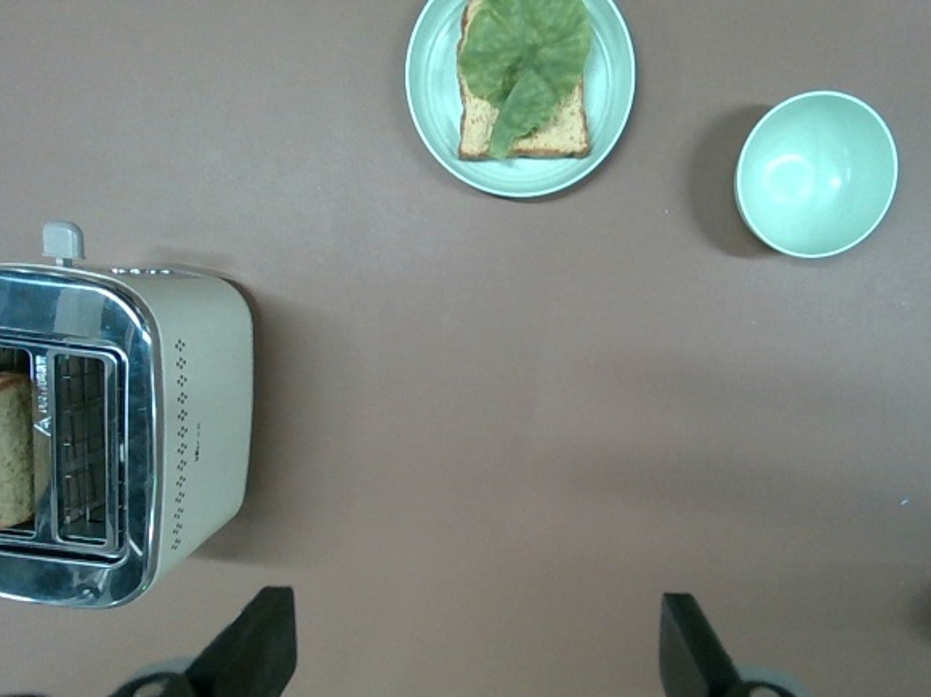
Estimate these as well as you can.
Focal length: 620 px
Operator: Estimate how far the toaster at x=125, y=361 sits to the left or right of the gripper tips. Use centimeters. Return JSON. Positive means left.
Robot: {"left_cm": 26.1}
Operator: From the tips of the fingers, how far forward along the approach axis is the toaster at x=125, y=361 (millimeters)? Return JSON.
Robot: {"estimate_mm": 268}
